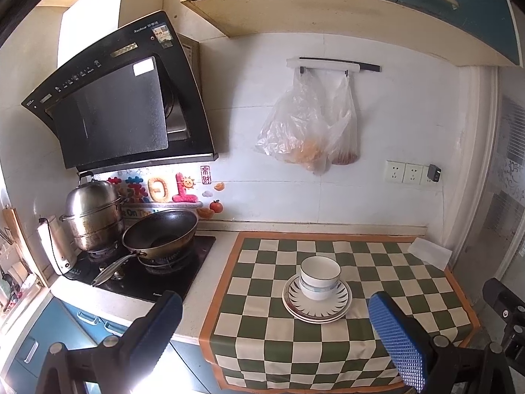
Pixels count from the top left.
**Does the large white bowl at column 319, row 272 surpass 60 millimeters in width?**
yes

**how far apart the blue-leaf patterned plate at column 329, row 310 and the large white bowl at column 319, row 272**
116 millimeters

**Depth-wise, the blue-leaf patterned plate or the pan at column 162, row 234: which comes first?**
the blue-leaf patterned plate

